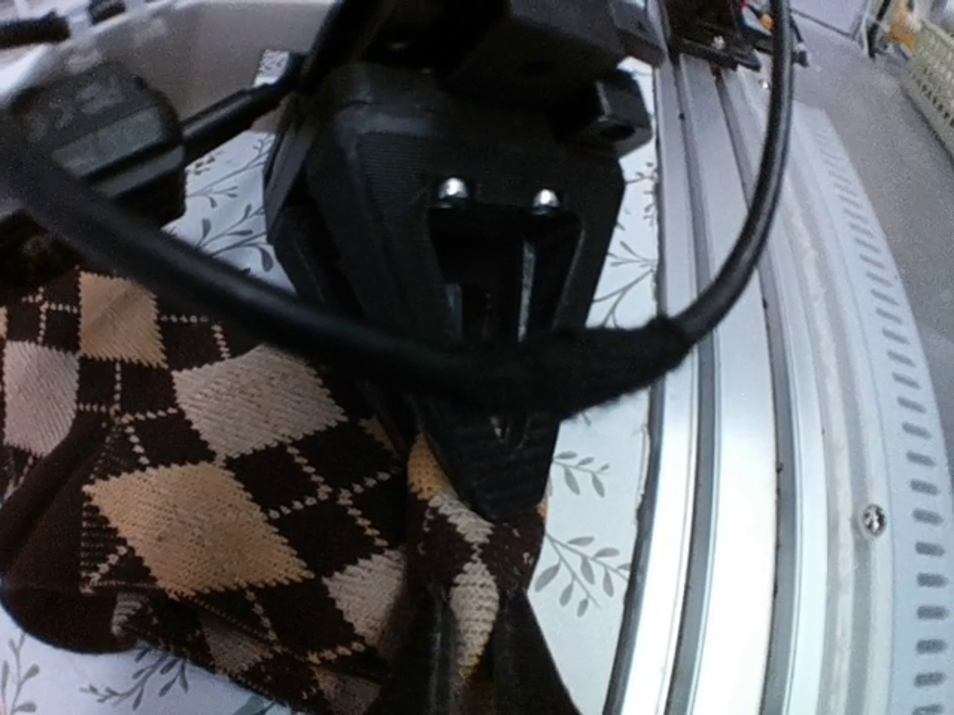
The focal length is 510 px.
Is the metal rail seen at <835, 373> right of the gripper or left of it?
Hmm, right.
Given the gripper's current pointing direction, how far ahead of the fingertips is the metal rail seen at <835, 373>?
Looks like 6.8 centimetres.
